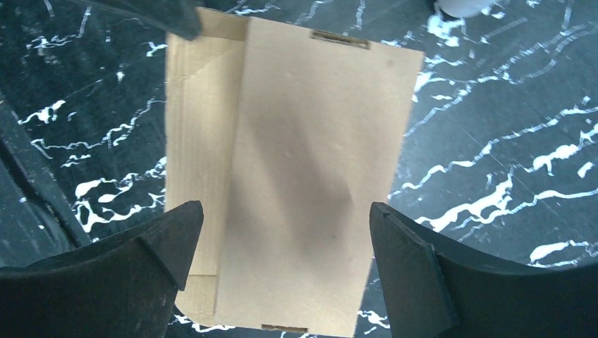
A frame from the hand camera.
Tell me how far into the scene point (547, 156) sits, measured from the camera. About 211 mm
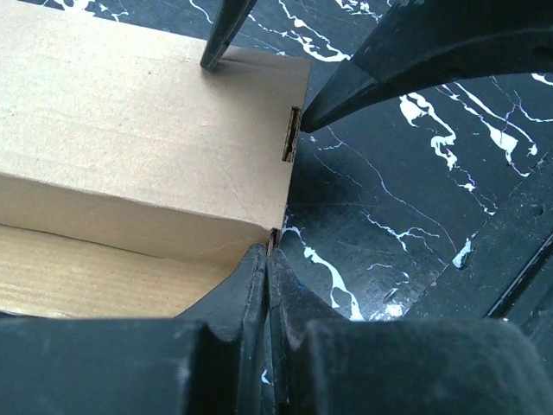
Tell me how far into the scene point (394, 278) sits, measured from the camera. About 196 mm
